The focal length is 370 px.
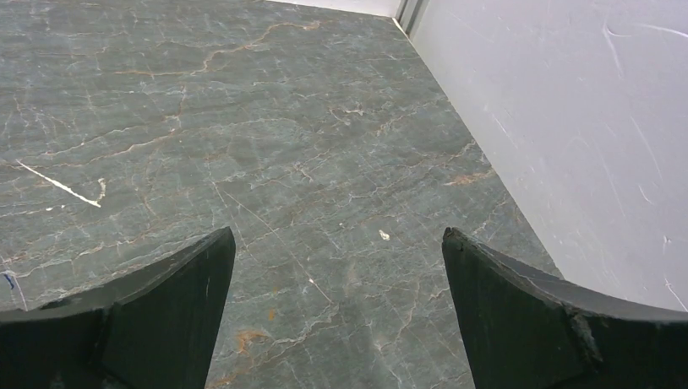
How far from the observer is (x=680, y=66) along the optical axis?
251mm

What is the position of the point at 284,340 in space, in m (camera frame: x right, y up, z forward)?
(-0.035, -0.086, 0.215)

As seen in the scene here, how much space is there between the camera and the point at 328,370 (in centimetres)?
21.1

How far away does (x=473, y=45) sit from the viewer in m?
0.43

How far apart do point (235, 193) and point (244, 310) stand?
0.09 metres

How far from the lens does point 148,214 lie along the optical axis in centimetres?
24.5

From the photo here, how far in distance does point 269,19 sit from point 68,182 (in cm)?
30.8

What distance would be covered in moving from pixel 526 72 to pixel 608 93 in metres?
0.09

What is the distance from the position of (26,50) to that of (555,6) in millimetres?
473

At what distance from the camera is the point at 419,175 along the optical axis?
33.8cm

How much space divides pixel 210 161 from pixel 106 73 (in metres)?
0.14

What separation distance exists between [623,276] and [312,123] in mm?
293

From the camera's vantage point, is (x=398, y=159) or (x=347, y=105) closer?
(x=398, y=159)

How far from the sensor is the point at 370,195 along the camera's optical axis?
306 millimetres

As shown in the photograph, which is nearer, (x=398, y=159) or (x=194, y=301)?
(x=194, y=301)

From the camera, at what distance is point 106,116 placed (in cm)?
28.9

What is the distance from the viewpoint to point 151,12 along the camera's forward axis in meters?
0.40

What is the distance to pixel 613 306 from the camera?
0.07 m

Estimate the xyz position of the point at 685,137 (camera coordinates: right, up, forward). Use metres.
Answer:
(0.235, 0.040, 0.251)

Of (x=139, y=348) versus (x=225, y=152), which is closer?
(x=139, y=348)

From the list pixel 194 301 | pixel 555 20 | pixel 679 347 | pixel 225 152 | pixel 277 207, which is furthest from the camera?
pixel 555 20

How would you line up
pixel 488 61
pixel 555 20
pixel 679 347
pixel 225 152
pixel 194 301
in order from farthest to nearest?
pixel 488 61 → pixel 555 20 → pixel 225 152 → pixel 194 301 → pixel 679 347

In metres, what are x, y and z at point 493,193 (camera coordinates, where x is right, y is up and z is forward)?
(0.142, 0.001, 0.347)
